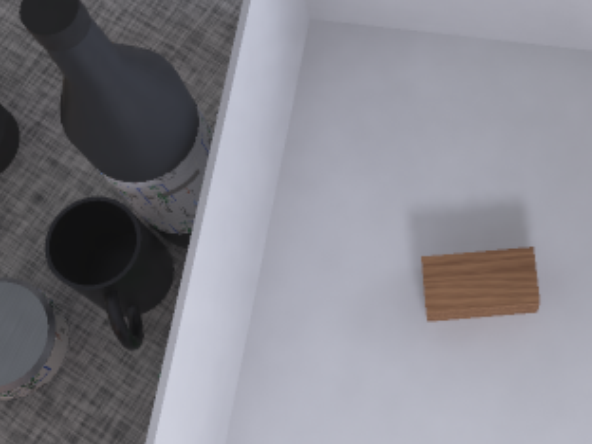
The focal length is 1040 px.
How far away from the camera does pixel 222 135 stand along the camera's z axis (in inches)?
25.38

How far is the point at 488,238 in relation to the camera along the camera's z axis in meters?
0.77

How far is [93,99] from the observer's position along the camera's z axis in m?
0.59

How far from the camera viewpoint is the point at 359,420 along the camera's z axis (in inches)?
29.21

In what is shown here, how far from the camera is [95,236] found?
791mm

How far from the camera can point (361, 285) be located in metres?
0.77

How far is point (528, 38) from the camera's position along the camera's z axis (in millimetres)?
803

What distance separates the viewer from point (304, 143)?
813mm

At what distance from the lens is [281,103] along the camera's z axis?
78.7cm
